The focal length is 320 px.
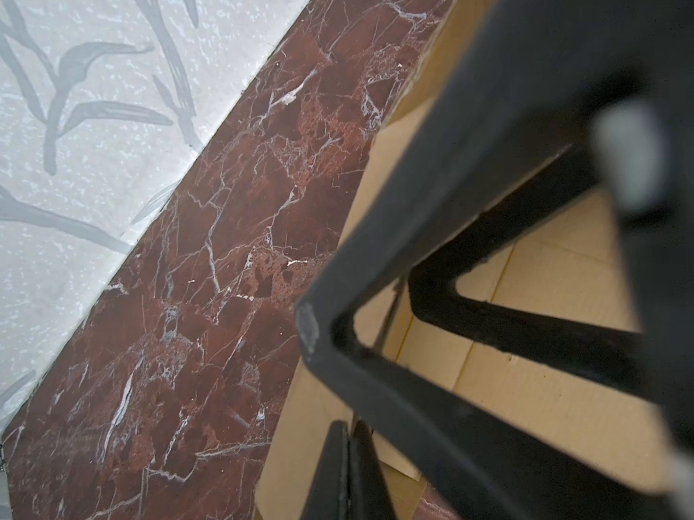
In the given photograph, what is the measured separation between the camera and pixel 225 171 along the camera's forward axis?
0.47 meters

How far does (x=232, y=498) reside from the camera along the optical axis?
0.31 meters

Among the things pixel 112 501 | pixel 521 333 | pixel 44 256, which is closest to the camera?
pixel 521 333

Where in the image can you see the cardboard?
(552, 280)

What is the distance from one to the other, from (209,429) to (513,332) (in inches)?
14.21

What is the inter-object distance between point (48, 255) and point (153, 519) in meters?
0.38

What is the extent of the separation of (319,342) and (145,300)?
1.612 ft

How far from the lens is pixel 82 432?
0.44 metres

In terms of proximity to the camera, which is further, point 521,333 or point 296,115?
point 296,115

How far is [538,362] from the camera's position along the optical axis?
0.09 metres

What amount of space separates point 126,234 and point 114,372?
0.693 feet

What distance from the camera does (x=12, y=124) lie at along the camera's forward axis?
1.283ft

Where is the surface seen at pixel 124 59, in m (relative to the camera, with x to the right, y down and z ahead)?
(-0.299, -0.253, 0.431)

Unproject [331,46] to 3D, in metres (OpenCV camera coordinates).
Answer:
(-0.021, -0.287, 0.457)

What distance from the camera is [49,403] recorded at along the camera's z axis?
488mm

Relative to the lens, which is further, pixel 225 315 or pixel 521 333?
pixel 225 315

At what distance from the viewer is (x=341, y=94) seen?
16.50 inches

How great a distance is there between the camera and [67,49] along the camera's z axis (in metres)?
0.39
